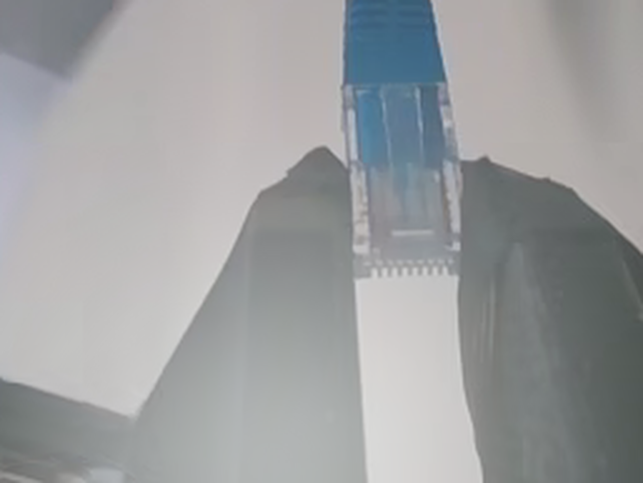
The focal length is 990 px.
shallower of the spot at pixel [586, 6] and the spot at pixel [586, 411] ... spot at pixel [586, 411]
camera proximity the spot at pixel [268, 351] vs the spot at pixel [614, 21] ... spot at pixel [268, 351]
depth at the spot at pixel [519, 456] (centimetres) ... 7.6
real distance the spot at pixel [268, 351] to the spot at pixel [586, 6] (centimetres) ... 17.4
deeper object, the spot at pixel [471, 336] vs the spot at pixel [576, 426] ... spot at pixel [471, 336]
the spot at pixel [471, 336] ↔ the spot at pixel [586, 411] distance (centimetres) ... 2.3
